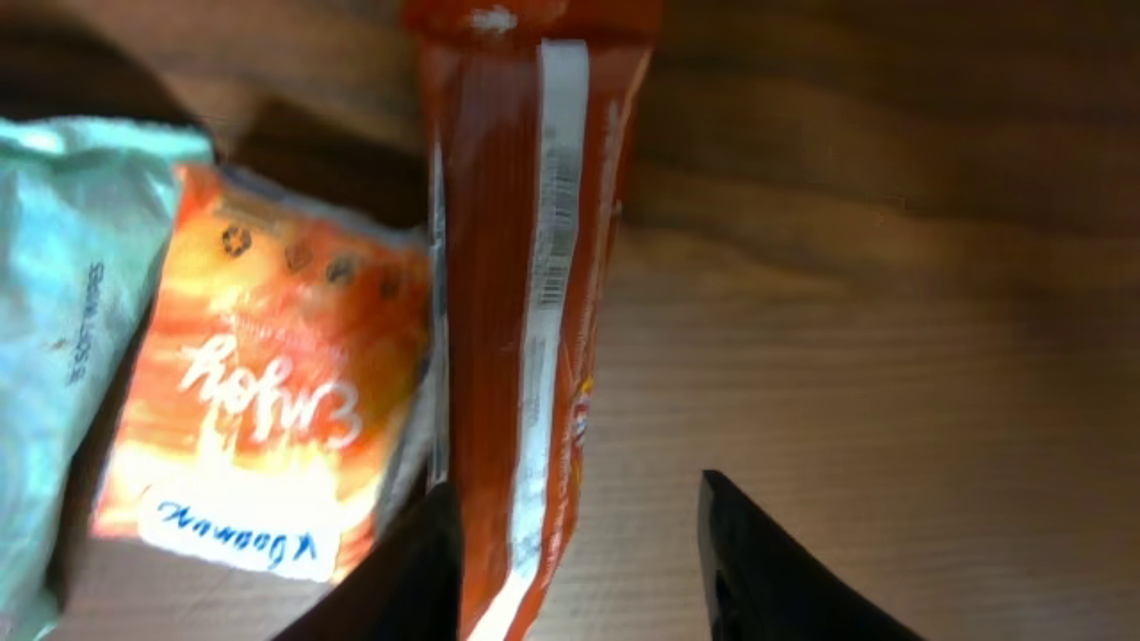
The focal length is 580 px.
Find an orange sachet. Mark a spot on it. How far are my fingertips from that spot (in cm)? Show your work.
Where the fingertips would meet: at (563, 530), depth ≈ 9.5 cm
Orange sachet: at (278, 367), depth ≈ 10.1 cm
Ahead = object depth - fingertip depth = 10.1 - 9.5 = 0.6 cm
Right of the fingertips ≈ -5.0 cm
Down from the fingertips ≈ -2.6 cm
Total distance = √(ahead² + right² + down²) = √(0.6² + (-5.0)² + (-2.6)²) = 5.7 cm
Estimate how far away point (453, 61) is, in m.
0.109
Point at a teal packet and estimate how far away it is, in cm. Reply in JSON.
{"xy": [89, 180], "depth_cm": 9.9}
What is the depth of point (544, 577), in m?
0.123
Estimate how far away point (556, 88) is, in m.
0.108
